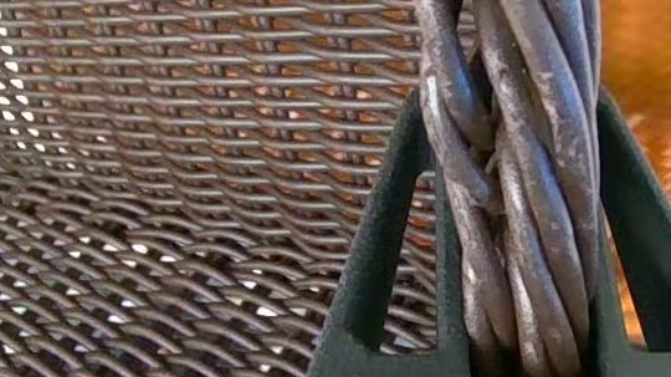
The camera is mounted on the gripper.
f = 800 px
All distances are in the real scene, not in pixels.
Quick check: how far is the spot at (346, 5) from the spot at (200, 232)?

10.0 centimeters

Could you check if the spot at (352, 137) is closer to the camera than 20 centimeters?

no

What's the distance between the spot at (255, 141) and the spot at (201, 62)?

3.1 centimeters

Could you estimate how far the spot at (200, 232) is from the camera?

29.0 centimeters

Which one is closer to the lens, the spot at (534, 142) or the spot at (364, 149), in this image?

the spot at (534, 142)

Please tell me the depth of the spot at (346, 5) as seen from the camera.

23.7 centimeters

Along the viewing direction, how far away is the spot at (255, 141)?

27.3 centimeters

